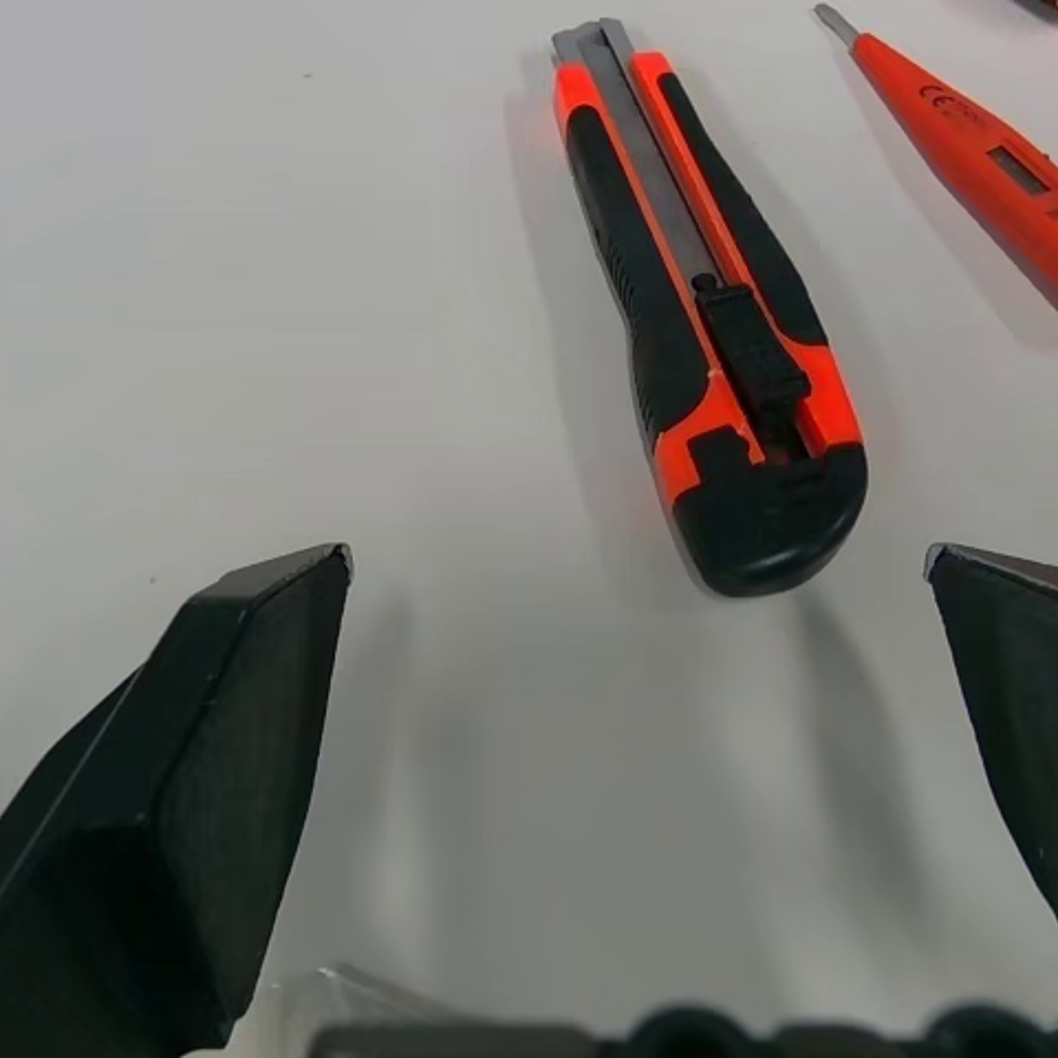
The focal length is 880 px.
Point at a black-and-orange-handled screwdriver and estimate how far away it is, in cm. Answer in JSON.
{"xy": [752, 430], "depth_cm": 15.1}
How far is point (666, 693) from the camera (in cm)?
14.4
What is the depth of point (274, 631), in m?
0.079
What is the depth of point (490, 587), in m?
0.151
